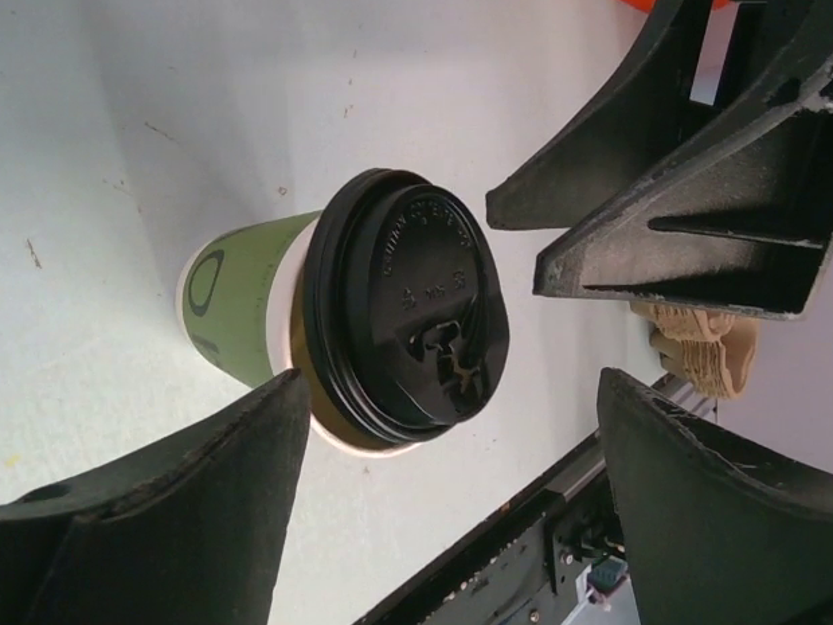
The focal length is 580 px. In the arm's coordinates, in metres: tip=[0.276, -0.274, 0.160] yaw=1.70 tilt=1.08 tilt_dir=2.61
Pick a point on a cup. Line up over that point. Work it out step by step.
Cup: pixel (347, 290)
Going straight down, the gripper lands at: (389, 369)
Error right in the picture ≈ -0.007 m
Error up in the picture ≈ 0.022 m
Picture right, in the arm's axes = (cos(yaw), sin(yaw)) = (cos(1.70), sin(1.70)) = (-0.129, 0.992)
Picture up, in the arm's axes = (-sin(yaw), cos(yaw)) = (-0.992, -0.129)
Move = error right × picture right + error up × picture up = -0.007 × (-0.129, 0.992) + 0.022 × (-0.992, -0.129) = (-0.021, -0.010) m
Goal = tip + move = (0.276, -0.274) + (-0.021, -0.010) = (0.255, -0.284) m
Length of the move = √((-0.021)² + (-0.010)²) = 0.023 m
Already lined up (within 0.02 m)? 0.023 ≥ 0.02, so no
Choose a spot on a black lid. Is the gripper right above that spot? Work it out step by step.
Black lid: pixel (406, 313)
Going straight down, the gripper lands at: (389, 369)
Error right in the picture ≈ 0.012 m
Error up in the picture ≈ 0.015 m
Picture right, in the arm's axes = (cos(yaw), sin(yaw)) = (cos(1.70), sin(1.70)) = (-0.129, 0.992)
Picture up, in the arm's axes = (-sin(yaw), cos(yaw)) = (-0.992, -0.129)
Move = error right × picture right + error up × picture up = 0.012 × (-0.129, 0.992) + 0.015 × (-0.992, -0.129) = (-0.016, 0.010) m
Goal = tip + move = (0.276, -0.274) + (-0.016, 0.010) = (0.260, -0.264) m
Length of the move = √((-0.016)² + 0.010²) = 0.019 m
Lined up (within 0.02 m)? 0.019 < 0.02, so yes
